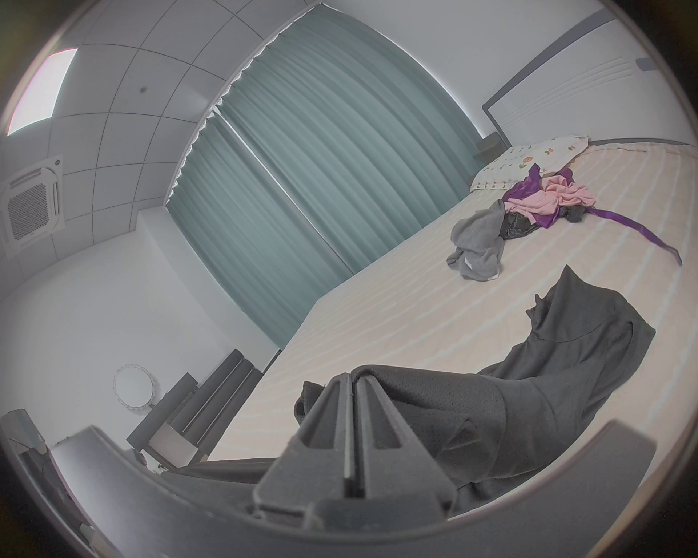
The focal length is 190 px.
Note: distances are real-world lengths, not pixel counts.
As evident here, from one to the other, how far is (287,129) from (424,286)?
1.828 meters

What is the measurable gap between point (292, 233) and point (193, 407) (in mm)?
2094

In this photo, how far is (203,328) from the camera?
2.085 metres

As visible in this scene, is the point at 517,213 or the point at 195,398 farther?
the point at 195,398

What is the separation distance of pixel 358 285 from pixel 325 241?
787mm

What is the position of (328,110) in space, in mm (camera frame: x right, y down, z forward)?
(-173, -1477, 1294)

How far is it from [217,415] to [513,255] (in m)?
2.603

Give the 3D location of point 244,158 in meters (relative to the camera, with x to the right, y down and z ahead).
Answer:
(-1.084, -1.262, 1.596)

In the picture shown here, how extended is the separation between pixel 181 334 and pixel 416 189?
308.0 centimetres

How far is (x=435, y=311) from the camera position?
1.501ft

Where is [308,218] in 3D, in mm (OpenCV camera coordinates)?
(-382, -588, 1739)

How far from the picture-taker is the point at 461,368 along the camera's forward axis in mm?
277

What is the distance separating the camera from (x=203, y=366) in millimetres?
1868

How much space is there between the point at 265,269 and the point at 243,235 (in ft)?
1.543

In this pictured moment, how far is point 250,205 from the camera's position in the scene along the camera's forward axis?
1.795 m

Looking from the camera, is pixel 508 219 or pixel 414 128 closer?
pixel 508 219

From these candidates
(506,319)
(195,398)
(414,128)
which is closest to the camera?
(506,319)

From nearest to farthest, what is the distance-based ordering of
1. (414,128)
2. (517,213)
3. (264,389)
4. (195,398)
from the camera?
(517,213) → (264,389) → (414,128) → (195,398)

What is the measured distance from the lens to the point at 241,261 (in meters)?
2.101

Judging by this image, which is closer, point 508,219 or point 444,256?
point 508,219

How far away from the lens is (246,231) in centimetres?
192.6

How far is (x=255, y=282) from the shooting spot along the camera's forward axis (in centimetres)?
217.8

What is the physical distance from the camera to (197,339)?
197.3 centimetres
